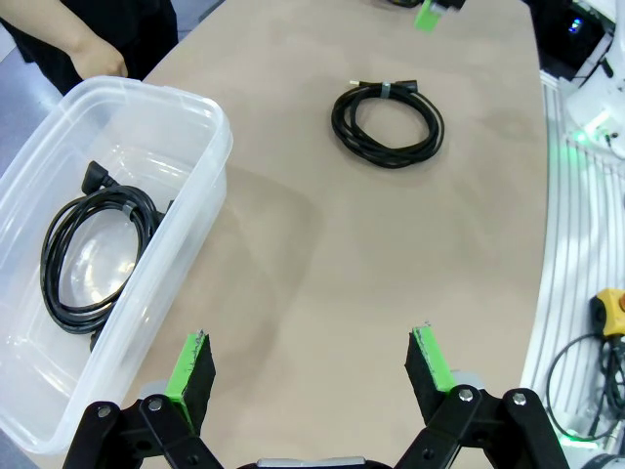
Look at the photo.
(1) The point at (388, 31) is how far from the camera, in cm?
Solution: 51.3 cm.
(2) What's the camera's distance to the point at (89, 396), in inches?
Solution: 7.7 in.
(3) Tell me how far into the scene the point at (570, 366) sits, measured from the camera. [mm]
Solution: 453 mm.
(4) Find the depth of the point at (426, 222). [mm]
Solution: 378 mm.
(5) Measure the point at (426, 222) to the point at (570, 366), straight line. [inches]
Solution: 15.4 in.
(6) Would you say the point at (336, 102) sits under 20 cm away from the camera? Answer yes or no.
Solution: No.
